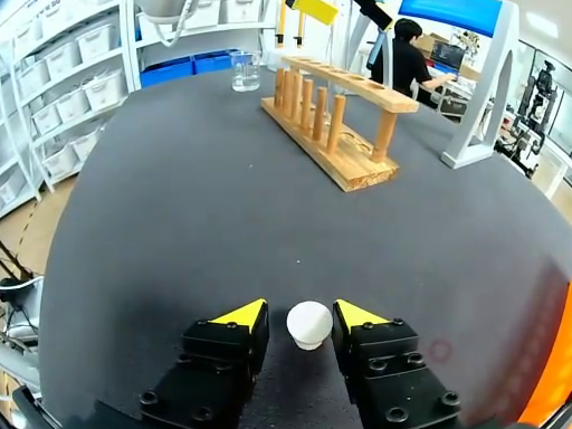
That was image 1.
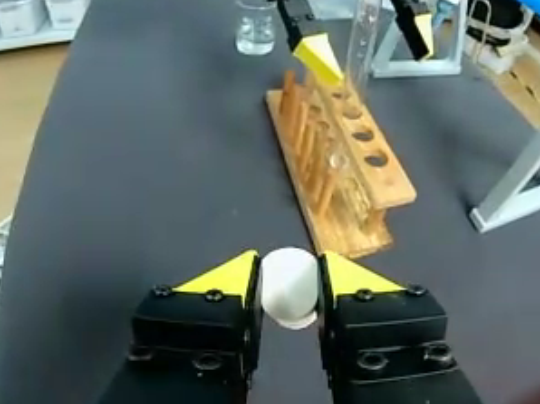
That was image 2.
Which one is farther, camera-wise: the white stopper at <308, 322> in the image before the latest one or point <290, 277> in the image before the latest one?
Point <290, 277> in the image before the latest one
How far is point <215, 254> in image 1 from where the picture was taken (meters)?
0.16 m
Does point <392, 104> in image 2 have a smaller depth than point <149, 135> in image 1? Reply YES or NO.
NO
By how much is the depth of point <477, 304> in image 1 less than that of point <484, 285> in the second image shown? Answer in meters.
0.20 m
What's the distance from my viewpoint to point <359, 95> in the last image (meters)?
0.32 m
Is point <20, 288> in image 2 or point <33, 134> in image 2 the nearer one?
Point <20, 288> in image 2
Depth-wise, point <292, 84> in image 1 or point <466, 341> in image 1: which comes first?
Point <466, 341> in image 1
